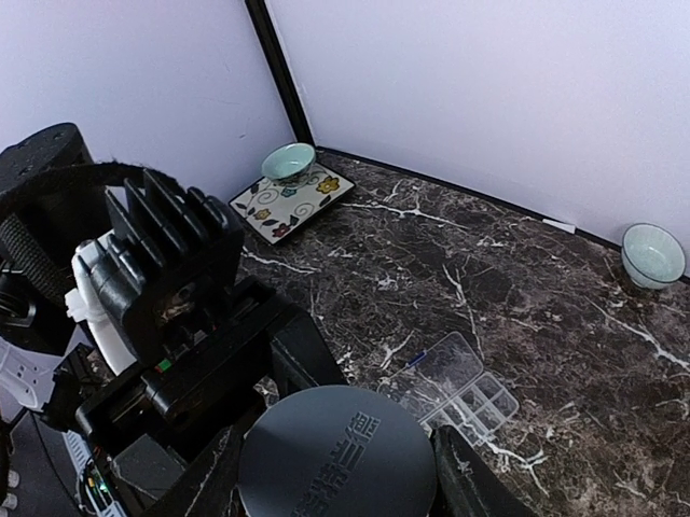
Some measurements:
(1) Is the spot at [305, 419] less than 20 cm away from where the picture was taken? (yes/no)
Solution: yes
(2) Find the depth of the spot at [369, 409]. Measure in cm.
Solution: It's 9.6 cm away.
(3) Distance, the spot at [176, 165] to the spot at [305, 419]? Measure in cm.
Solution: I'd say 72.7 cm.
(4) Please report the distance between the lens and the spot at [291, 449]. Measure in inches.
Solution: 3.4 in, roughly.
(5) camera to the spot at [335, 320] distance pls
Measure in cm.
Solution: Somewhere near 54.4 cm.
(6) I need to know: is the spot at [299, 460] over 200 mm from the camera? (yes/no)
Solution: no
